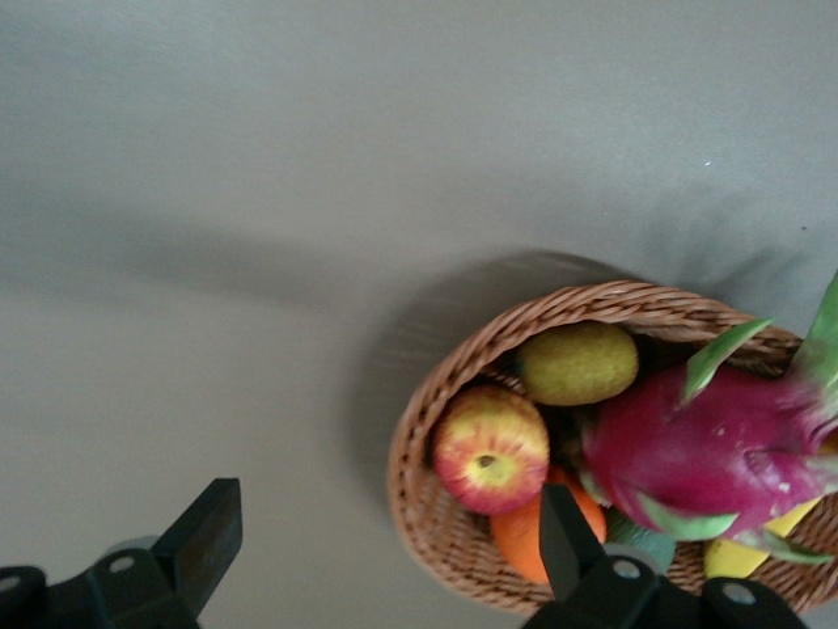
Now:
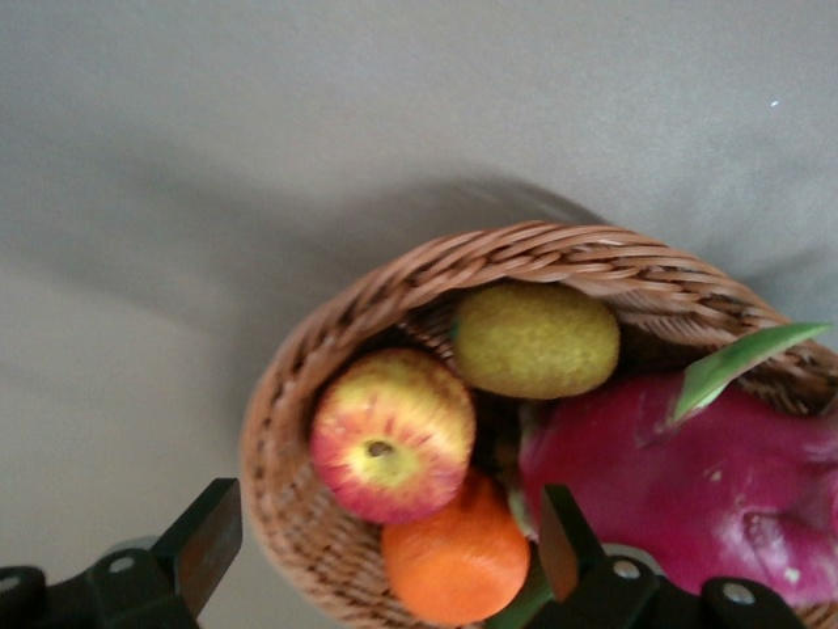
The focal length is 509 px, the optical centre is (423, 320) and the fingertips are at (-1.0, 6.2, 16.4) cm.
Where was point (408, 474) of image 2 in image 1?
[510, 474]
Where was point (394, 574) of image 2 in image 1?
[510, 550]
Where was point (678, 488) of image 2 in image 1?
[697, 445]
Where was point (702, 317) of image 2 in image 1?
[690, 326]
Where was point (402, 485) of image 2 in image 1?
[507, 483]
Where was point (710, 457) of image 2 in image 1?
[714, 420]
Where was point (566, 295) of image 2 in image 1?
[593, 328]
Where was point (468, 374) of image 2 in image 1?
[537, 396]
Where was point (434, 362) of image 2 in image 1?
[507, 392]
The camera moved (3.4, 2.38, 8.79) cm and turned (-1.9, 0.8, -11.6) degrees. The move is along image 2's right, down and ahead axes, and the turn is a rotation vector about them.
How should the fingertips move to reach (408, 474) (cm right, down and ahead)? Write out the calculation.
Match in image 1: (510, 474)
Lens distortion: small
Corrected for the turn = (510, 474) rotated by (1.9, -0.8, 11.6) degrees = (471, 469)
Shift in x = 471 - 408 = 63 px
Pixels from centre = 471 - 423 = 48 px
Depth = (focal length · move right - pixels from centre · move ahead) / shift = (509 · 3.4 - 48 · 8.79) / 63 = (1730.6 - 421.92) / 63 = 1308.68 / 63 = 20.8 cm
Right of the camera = (x - centre x) · depth / focal length = (408 - 423) · 20.8 / 509 = -0.6 cm
Down from the camera = (y - centre y) · depth / focal length = (474 - 320) · 20.8 / 509 = 6.3 cm
Offset = (right, down, depth) - fingertips = (-0.6, 6.3, 20.8) - (-1.0, 6.2, 16.4) = (0.4, 0.1, 4.4) cm
If I closed now, would that point be between the fingertips? no
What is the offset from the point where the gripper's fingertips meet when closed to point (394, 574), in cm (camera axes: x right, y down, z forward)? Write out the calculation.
Match in image 1: (510, 550)
Lens distortion: small
Corrected for the turn = (510, 550) rotated by (1.9, -0.8, 11.6) degrees = (456, 542)
Shift in x = 456 - 394 = 62 px
Pixels from centre = 456 - 423 = 33 px
Depth = (focal length · move right - pixels from centre · move ahead) / shift = (509 · 3.4 - 33 · 8.79) / 62 = (1730.6 - 290.07) / 62 = 1440.53 / 62 = 23.2 cm
Right of the camera = (x - centre x) · depth / focal length = (394 - 423) · 23.2 / 509 = -1.3 cm
Down from the camera = (y - centre y) · depth / focal length = (574 - 320) · 23.2 / 509 = 11.6 cm
Offset = (right, down, depth) - fingertips = (-1.3, 11.6, 23.2) - (-1.0, 6.2, 16.4) = (-0.3, 5.4, 6.8) cm
If I closed now, would that point be between the fingertips? no
